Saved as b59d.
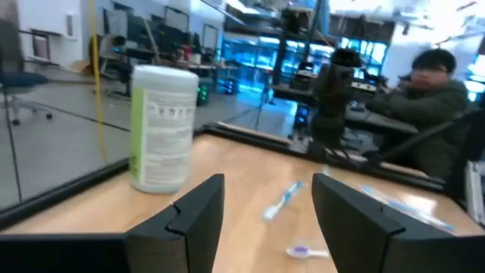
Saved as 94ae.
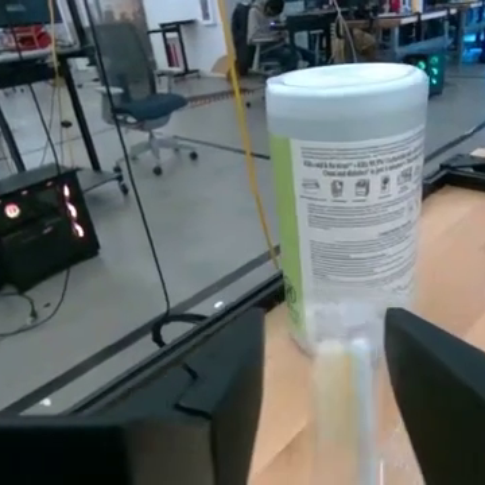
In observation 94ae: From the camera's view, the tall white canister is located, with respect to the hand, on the right.
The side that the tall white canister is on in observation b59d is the left.
